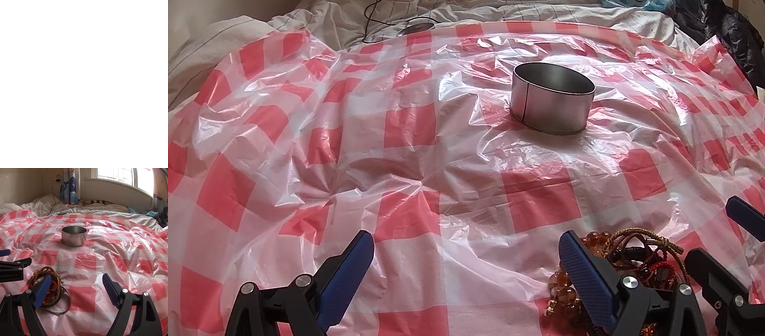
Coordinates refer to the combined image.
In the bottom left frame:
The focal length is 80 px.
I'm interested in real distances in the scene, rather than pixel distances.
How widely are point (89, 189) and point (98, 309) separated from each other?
119.5 cm

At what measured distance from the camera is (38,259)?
0.725ft

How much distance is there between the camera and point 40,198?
70.3cm

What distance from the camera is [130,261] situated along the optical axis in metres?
0.228

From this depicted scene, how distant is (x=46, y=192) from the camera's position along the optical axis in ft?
2.836

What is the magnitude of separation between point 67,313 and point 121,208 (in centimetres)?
109.7

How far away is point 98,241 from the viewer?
30.3 cm

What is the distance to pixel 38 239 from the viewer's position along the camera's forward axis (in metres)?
0.299

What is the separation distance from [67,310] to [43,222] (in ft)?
1.768

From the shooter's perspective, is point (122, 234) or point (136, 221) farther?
point (136, 221)

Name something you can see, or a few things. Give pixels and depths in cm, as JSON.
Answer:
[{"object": "round metal tin", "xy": [74, 237], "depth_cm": 26.8}, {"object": "red-and-white checked plastic sheet", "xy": [89, 261], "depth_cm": 22.0}]

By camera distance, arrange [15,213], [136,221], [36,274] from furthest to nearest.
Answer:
1. [136,221]
2. [15,213]
3. [36,274]

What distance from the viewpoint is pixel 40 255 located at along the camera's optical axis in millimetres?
233

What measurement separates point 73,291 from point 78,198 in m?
1.012

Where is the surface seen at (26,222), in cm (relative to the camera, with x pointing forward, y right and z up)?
(42.4, -39.5, 21.7)

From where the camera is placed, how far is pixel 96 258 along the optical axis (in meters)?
0.229

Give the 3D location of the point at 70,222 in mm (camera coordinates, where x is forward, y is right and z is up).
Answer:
(450, -79, 178)

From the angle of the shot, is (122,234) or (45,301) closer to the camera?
(45,301)
